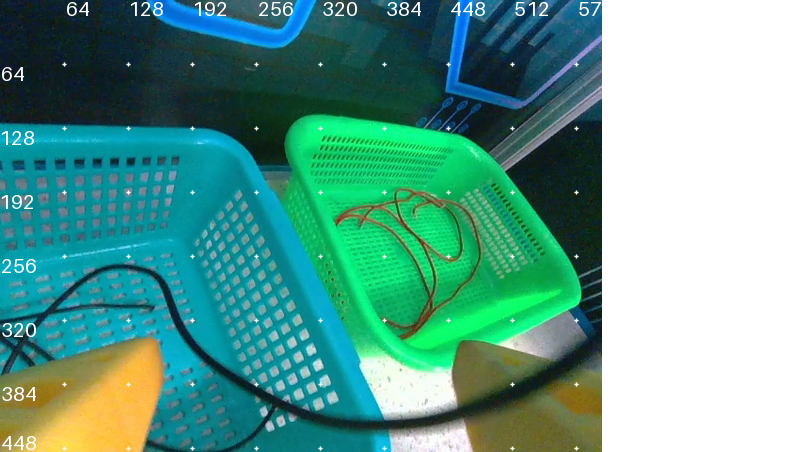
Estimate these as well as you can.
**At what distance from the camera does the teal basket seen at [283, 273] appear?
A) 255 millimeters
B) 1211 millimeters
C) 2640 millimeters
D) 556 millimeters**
A

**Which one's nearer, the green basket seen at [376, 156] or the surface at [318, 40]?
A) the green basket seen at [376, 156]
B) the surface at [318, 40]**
B

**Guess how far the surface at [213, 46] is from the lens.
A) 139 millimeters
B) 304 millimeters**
B

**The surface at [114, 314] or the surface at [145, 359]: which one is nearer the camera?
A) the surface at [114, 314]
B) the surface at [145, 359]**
B

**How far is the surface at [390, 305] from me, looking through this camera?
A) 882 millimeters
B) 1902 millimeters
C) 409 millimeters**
C

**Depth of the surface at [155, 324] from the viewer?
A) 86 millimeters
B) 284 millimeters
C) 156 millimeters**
B

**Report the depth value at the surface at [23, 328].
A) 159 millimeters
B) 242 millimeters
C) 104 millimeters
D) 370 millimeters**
B

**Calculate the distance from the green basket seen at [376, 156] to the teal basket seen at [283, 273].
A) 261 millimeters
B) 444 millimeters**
A

